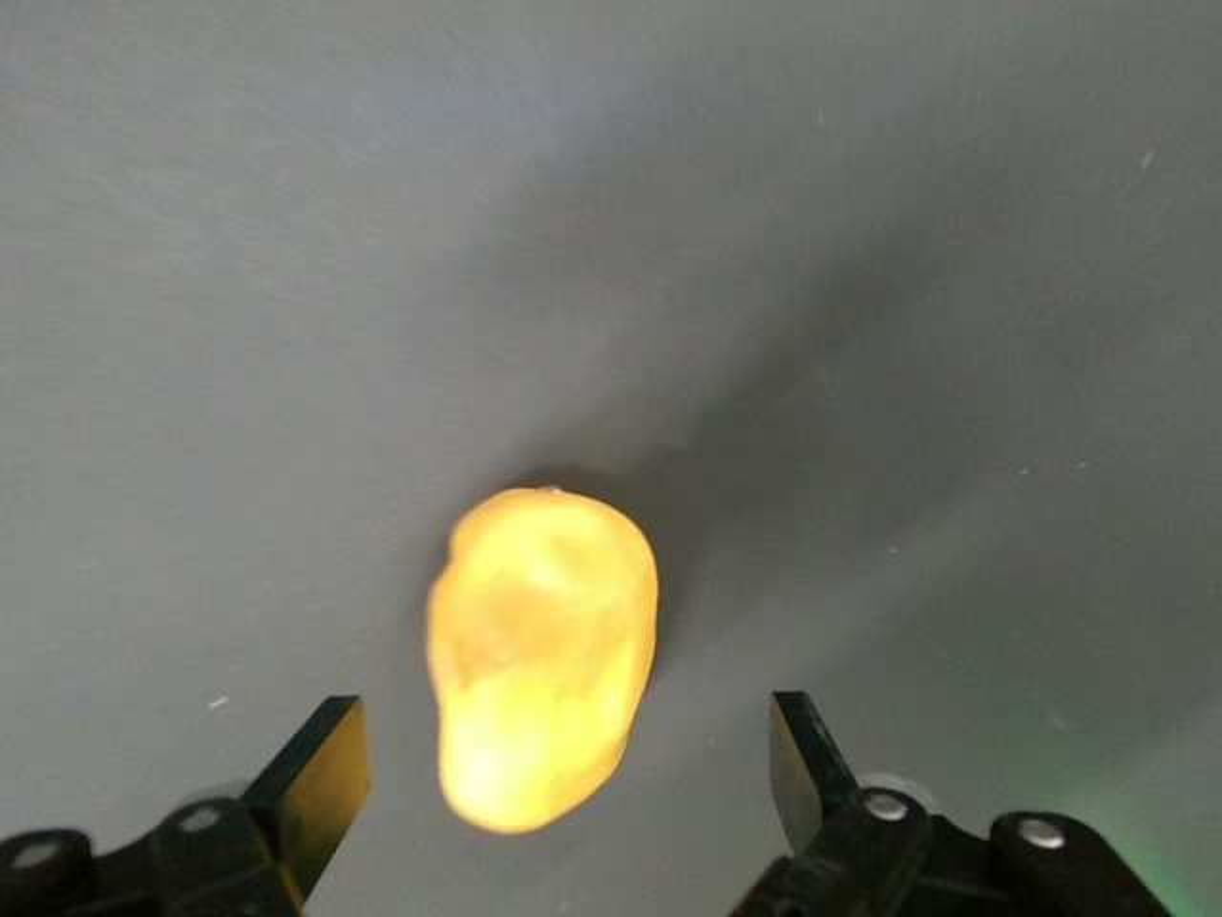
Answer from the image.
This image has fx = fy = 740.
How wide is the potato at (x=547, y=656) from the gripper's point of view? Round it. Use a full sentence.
From the image, the width of the potato at (x=547, y=656) is estimated at 6 cm.

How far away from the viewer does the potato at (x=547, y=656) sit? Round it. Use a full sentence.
In camera coordinates, the potato at (x=547, y=656) has a depth of 18 cm.

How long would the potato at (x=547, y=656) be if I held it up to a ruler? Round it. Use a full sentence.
Lengthwise, the potato at (x=547, y=656) comes in at around 9 cm.

